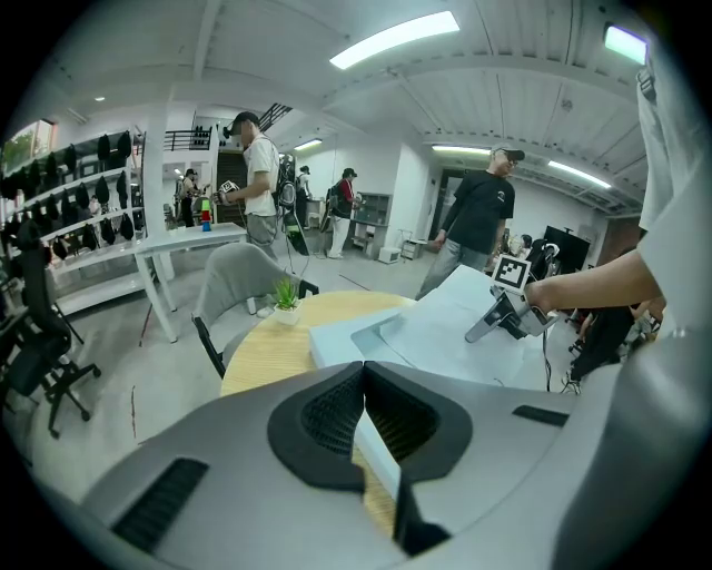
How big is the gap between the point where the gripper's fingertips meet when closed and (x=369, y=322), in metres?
0.227

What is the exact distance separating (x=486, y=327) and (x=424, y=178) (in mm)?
4479

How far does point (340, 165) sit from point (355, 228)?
164.7cm

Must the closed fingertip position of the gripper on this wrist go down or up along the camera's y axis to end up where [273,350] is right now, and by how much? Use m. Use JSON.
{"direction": "down", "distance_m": 0.081}

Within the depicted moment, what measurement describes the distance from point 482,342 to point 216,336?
162.8 cm

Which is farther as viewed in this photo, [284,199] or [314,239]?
[314,239]

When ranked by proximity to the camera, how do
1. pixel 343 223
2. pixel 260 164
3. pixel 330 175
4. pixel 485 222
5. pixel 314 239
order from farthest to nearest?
pixel 330 175 > pixel 314 239 > pixel 343 223 > pixel 485 222 > pixel 260 164

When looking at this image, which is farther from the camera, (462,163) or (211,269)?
(462,163)

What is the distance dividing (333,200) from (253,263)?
91.48 inches

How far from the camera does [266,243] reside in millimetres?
1180

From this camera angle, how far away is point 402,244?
3854 mm

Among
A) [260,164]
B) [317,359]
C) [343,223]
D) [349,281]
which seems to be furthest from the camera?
[343,223]

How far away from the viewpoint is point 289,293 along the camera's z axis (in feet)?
1.160

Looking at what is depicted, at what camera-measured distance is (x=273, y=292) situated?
800mm

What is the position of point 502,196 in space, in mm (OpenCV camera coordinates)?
(1043, -630, 925)

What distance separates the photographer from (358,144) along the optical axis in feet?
10.305

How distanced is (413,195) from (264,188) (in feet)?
11.371

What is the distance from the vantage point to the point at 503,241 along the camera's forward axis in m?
2.144

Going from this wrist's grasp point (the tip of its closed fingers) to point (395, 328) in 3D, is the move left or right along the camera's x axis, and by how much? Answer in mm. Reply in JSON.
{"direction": "right", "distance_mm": 79}

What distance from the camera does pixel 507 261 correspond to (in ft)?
0.857

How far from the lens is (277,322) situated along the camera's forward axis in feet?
1.232

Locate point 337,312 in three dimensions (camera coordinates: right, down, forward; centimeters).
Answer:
(-5.9, 8.2, 46.0)

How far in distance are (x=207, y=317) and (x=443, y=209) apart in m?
5.689

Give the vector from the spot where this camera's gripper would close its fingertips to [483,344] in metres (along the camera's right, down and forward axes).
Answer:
(0.252, 0.076, 0.184)

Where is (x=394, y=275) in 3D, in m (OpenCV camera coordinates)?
(0.593, -0.123, 2.775)

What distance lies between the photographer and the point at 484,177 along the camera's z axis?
0.953 metres

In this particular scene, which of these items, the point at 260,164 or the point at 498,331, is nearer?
the point at 498,331
